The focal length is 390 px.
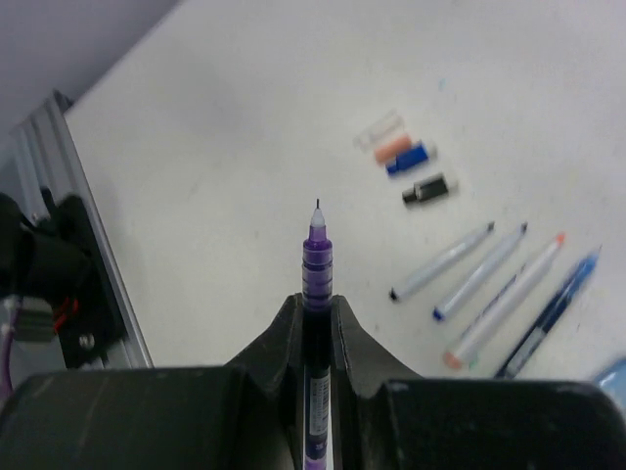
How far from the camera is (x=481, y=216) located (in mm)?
273

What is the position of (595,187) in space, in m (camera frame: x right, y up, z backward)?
(0.181, 0.035, -0.251)

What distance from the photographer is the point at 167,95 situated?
17.54 inches

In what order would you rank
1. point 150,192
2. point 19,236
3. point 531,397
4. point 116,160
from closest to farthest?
1. point 531,397
2. point 19,236
3. point 150,192
4. point 116,160

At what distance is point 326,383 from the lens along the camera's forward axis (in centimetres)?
12.0

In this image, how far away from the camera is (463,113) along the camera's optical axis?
0.301 metres

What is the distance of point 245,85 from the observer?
1.315ft

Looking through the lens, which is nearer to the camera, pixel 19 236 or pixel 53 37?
pixel 19 236

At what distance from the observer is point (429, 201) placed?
0.290 meters

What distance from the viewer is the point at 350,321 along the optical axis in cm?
11.3

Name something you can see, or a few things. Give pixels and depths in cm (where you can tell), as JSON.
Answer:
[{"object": "clear cap", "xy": [380, 130]}, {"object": "orange cap", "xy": [394, 147], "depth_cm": 31.2}, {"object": "purple pen", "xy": [317, 269], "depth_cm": 11.7}, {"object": "black cap", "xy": [428, 188], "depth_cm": 28.5}]

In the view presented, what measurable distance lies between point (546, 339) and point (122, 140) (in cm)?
46.9

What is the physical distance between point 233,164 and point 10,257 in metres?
0.199

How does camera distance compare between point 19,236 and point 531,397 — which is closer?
point 531,397

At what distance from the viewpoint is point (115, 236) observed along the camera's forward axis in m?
0.411

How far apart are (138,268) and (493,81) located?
1.192ft

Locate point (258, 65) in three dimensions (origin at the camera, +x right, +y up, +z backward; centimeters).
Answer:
(-6.5, 18.5, -40.2)

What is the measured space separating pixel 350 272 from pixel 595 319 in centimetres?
16.0
